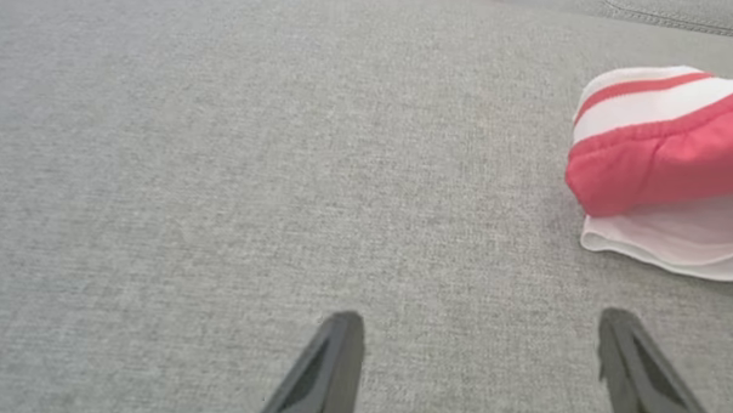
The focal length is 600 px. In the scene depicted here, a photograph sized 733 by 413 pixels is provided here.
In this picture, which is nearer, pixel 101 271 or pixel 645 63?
pixel 101 271

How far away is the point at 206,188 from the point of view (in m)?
0.197

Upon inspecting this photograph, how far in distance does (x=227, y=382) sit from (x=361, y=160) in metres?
0.092

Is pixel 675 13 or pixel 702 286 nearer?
pixel 702 286

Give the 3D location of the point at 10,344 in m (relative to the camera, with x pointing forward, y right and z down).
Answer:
(0.153, -0.083, 0.033)

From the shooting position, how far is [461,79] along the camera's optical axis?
0.262 meters

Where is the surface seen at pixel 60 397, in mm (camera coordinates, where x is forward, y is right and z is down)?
(141, -68, 43)

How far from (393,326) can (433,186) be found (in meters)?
0.060

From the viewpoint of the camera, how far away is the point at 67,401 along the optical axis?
0.462 ft

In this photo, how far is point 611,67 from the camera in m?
0.282

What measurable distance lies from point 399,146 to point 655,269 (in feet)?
0.319

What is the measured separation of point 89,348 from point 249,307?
3.7 cm

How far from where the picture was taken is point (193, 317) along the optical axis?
0.516 feet

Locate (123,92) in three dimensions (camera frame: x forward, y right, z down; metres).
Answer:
(0.245, -0.088, -0.041)

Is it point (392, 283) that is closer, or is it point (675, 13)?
point (392, 283)

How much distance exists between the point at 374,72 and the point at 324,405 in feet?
0.659

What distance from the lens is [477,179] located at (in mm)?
201

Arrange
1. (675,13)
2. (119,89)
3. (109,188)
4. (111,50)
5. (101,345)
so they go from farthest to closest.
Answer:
(675,13)
(111,50)
(119,89)
(109,188)
(101,345)

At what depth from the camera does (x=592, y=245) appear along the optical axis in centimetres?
17.2

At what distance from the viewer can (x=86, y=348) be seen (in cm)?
15.1

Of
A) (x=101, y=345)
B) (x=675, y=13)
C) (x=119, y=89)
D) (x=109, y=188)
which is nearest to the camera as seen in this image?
(x=101, y=345)

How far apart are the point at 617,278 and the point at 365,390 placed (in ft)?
0.264

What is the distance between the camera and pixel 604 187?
0.165 metres
